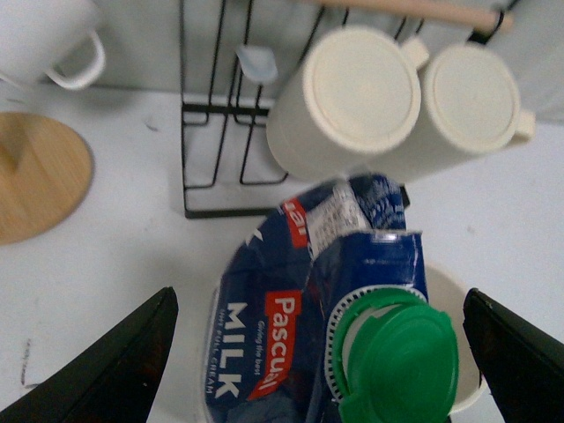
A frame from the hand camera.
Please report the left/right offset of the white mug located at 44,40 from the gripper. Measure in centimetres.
left 14.3

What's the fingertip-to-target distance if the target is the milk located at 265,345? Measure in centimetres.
5.1

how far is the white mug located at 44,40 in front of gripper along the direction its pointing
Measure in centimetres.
14.4

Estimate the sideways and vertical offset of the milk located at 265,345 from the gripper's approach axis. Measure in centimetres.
left 1.5, down 4.5

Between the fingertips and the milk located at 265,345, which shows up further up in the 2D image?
the fingertips

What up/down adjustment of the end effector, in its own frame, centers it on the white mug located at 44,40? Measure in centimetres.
up 5.7

